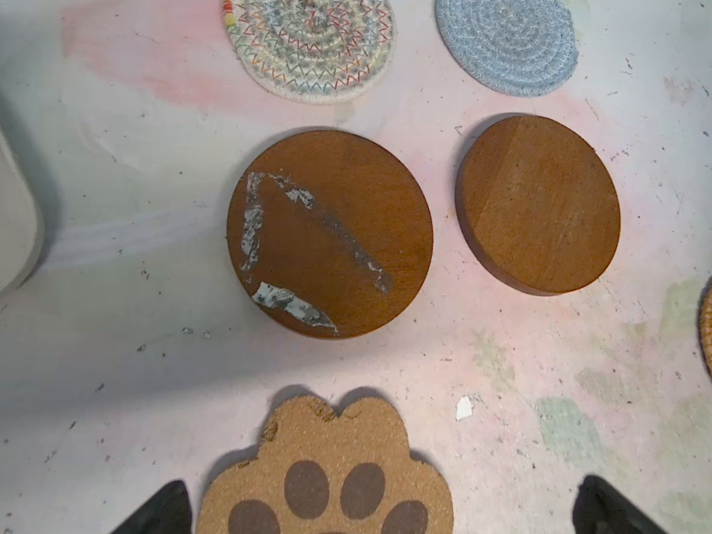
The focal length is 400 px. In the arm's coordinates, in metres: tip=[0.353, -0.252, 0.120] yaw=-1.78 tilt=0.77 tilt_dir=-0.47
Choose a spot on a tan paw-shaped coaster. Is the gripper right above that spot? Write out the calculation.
Tan paw-shaped coaster: pixel (331, 511)
Going straight down, the gripper lands at: (326, 436)
Offset right in the image ≈ 0.004 m
Offset up in the image ≈ -0.031 m
Image right, in the arm's axes = (cos(yaw), sin(yaw)) = (cos(-1.78), sin(-1.78)) = (-0.208, -0.978)
Image up, in the arm's axes = (-sin(yaw), cos(yaw)) = (0.978, -0.208)
Move = offset right × image right + offset up × image up = 0.004 × (-0.208, -0.978) + (-0.031) × (0.978, -0.208) = (-0.031, 0.003) m
New position = tip + move = (0.353, -0.252) + (-0.031, 0.003) = (0.322, -0.249) m
Length of the move = √((-0.031)² + 0.003²) = 0.031 m
Lined up (within 0.02 m)? 0.031 ≥ 0.02, so no
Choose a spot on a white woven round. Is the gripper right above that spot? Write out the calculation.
White woven round: pixel (308, 11)
Going straight down, the gripper lands at: (326, 436)
Offset right in the image ≈ -0.019 m
Offset up in the image ≈ 0.229 m
Image right, in the arm's axes = (cos(yaw), sin(yaw)) = (cos(-1.78), sin(-1.78)) = (-0.208, -0.978)
Image up, in the arm's axes = (-sin(yaw), cos(yaw)) = (0.978, -0.208)
Move = offset right × image right + offset up × image up = -0.019 × (-0.208, -0.978) + 0.229 × (0.978, -0.208) = (0.228, -0.029) m
New position = tip + move = (0.353, -0.252) + (0.228, -0.029) = (0.581, -0.281) m
Length of the move = √(0.228² + (-0.029)²) = 0.230 m
Lined up (within 0.02 m)? 0.230 ≥ 0.02, so no
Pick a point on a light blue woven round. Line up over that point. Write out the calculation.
Light blue woven round: pixel (503, 21)
Going straight down, the gripper lands at: (326, 436)
Offset right in the image ≈ 0.117 m
Offset up in the image ≈ 0.251 m
Image right, in the arm's axes = (cos(yaw), sin(yaw)) = (cos(-1.78), sin(-1.78)) = (-0.208, -0.978)
Image up, in the arm's axes = (-sin(yaw), cos(yaw)) = (0.978, -0.208)
Move = offset right × image right + offset up × image up = 0.117 × (-0.208, -0.978) + 0.251 × (0.978, -0.208) = (0.221, -0.167) m
New position = tip + move = (0.353, -0.252) + (0.221, -0.167) = (0.574, -0.419) m
Length of the move = √(0.221² + (-0.167)²) = 0.277 m
Lined up to begin with (within 0.02 m)? 0.277 ≥ 0.02, so no
